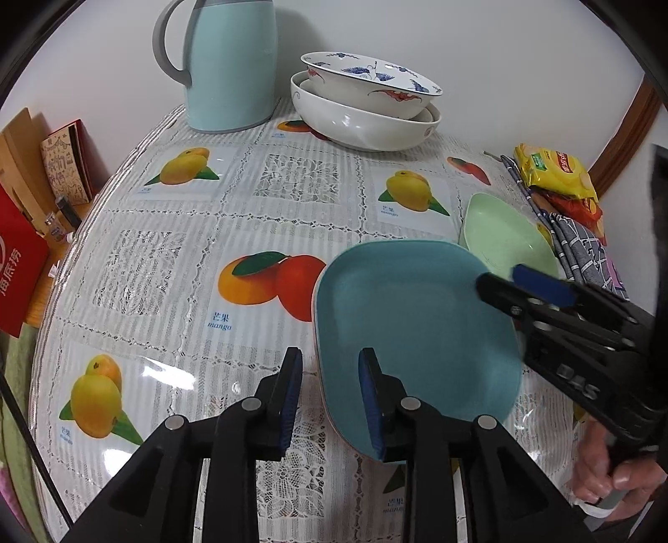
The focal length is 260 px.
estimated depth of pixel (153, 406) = 12.5 cm
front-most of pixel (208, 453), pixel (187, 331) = Pixel (208, 453)
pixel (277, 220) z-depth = 20.6 cm
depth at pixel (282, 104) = 32.2 cm
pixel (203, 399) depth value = 13.5 cm
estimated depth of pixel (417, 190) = 25.3 cm
